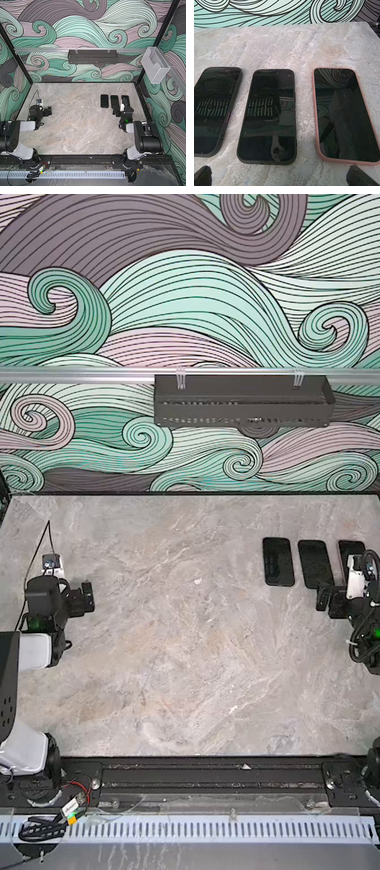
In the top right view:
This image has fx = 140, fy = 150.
Q1. Give an estimate of the overall length of the slim black-rimmed phone located at (267, 116).
A. 107 mm B. 151 mm
A1. B. 151 mm

Q2. how wide would u say the slim black-rimmed phone located at (267, 116) is
A. 75 mm B. 48 mm
A2. A. 75 mm

Q3. distance from camera to the salmon-pink case located at (347, 114)?
A. 192 mm B. 89 mm C. 412 mm
A3. A. 192 mm

